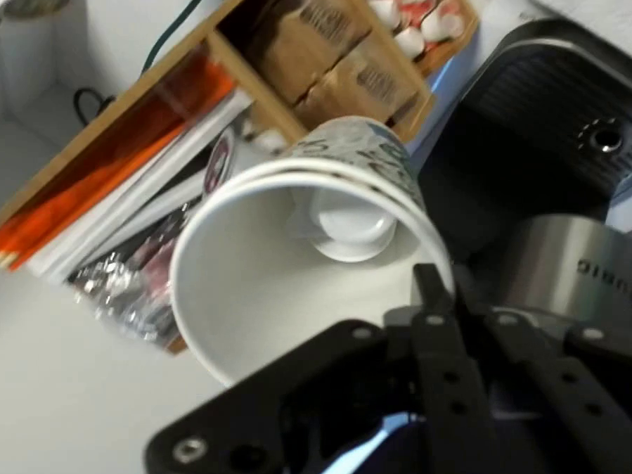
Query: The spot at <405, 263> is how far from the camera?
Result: It's 20.8 centimetres away.
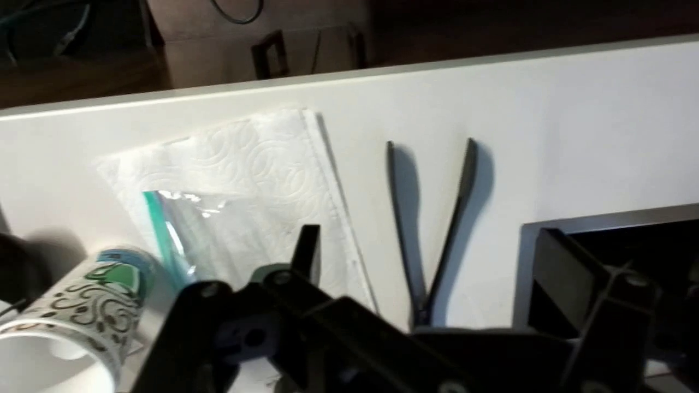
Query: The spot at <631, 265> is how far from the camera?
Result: It's 42.2 centimetres away.
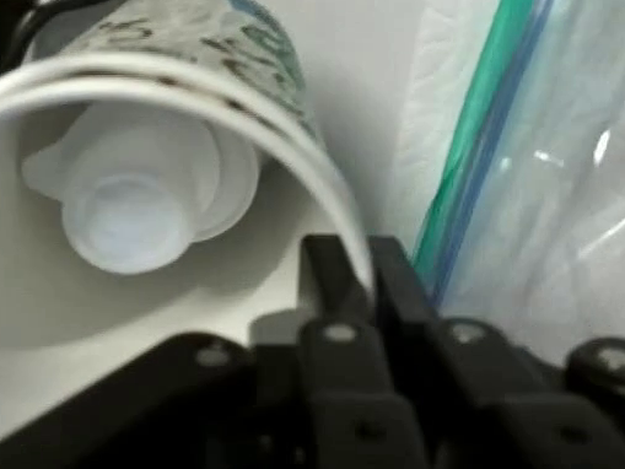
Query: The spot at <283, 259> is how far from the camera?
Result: It's 20.5 centimetres away.
